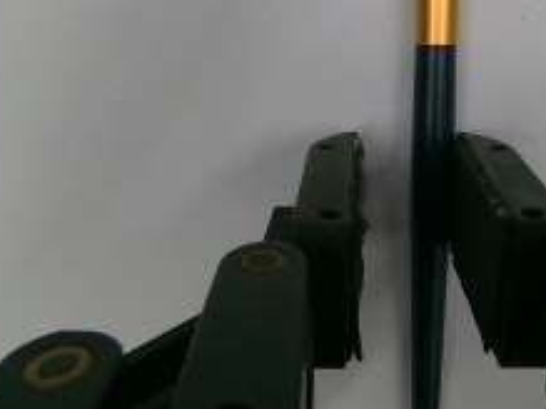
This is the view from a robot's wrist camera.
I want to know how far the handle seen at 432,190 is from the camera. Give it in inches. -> 3.6
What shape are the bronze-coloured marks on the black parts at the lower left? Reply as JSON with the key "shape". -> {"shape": "ring"}
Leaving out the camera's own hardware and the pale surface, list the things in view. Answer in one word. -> Rod
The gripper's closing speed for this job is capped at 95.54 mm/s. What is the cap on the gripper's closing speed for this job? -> The closing speed is capped at 95.54 mm/s.
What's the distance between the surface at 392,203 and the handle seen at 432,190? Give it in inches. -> 0.7
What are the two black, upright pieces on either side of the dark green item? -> Gripper fingers
